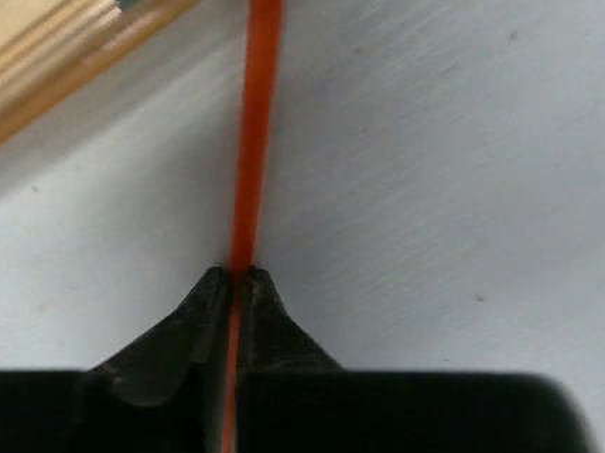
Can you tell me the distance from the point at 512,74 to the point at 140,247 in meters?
0.099

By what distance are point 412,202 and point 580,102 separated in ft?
0.148

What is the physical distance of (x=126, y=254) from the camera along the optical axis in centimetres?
14.1

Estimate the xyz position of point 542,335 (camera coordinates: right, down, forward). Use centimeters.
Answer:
(7.1, 3.2, 17.0)

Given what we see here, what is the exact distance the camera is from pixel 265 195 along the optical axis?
13.7 centimetres

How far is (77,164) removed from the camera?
0.419 feet

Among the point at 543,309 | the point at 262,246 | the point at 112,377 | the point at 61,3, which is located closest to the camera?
the point at 112,377

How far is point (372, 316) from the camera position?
16.0cm

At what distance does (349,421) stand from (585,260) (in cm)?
14.6

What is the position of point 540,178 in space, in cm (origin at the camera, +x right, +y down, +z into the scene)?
(6.0, -1.2, 14.4)

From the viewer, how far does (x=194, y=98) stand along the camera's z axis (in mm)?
124

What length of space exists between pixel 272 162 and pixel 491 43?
0.184ft

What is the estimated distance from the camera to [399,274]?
6.04 inches

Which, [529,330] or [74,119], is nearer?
[74,119]

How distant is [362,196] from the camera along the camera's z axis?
0.462ft

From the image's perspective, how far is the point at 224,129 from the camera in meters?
0.128

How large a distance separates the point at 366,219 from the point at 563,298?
6.5 cm

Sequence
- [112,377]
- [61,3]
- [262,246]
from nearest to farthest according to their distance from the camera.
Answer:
1. [112,377]
2. [61,3]
3. [262,246]

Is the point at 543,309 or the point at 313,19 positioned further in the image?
the point at 543,309

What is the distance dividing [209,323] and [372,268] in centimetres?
6.1

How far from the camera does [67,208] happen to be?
0.133 m

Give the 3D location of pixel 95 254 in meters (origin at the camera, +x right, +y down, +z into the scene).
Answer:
(-0.054, 0.007, 0.140)
